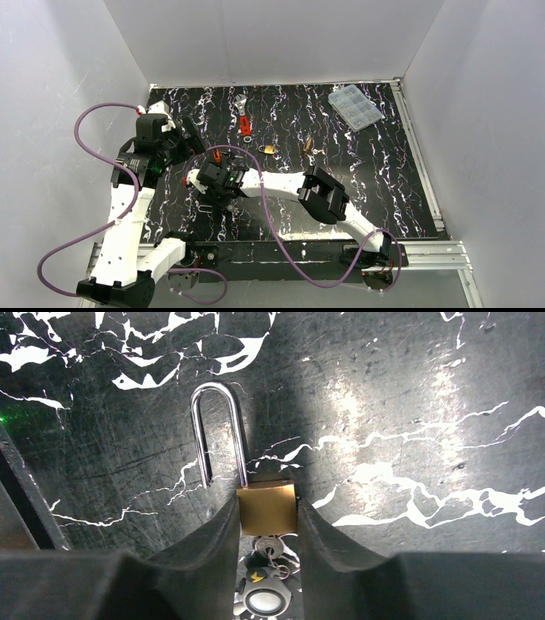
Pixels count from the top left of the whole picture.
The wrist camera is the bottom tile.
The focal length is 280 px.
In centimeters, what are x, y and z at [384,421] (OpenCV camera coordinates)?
(5.5, -2.4, 13.7)

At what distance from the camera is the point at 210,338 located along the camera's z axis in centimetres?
13.2

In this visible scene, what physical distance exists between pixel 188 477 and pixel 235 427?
3.9 cm

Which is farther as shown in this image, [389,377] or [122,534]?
[122,534]

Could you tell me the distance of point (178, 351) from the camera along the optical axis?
0.13 m

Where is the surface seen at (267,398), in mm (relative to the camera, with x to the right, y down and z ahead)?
(-3, -35, 138)

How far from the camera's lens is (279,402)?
138mm

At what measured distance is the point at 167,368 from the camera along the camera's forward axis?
0.448ft

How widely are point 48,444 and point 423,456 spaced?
20.1cm

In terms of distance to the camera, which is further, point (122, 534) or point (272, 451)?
point (122, 534)

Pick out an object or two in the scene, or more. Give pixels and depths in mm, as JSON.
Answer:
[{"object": "brass padlock", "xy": [267, 512], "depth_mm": 142}, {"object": "table", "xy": [418, 408], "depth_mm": 135}]

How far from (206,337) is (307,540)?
4.11 inches

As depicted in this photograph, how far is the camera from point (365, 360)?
130mm

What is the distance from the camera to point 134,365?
0.450 ft

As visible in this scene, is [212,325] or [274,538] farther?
[274,538]

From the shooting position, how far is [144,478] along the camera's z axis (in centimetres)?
15.4

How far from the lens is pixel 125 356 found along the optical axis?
136mm

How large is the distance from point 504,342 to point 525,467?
63 mm
